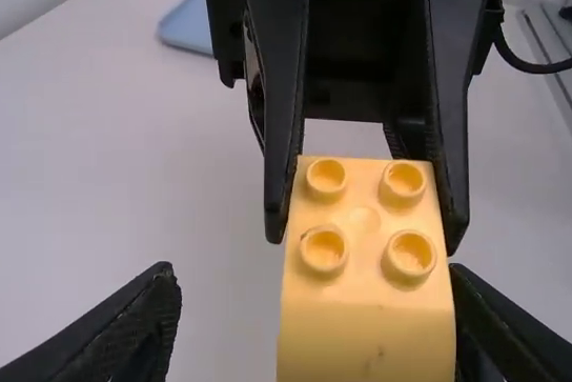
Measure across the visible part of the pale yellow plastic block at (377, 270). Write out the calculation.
Real span ≈ 3.0 cm
Opposite edges: (283, 270), (448, 270)
Span in the image = 448 - 283 = 165 px
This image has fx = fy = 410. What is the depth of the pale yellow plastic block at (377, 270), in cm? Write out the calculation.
Distance = focal length * real span / span in the image = 410 * 3.0 / 165 = 7.5 cm
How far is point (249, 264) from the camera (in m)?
0.30
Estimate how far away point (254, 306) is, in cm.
27.6
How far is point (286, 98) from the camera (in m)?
0.09
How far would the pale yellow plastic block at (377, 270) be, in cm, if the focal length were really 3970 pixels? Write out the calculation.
Distance = focal length * real span / span in the image = 3970 * 3.0 / 165 = 72.2 cm
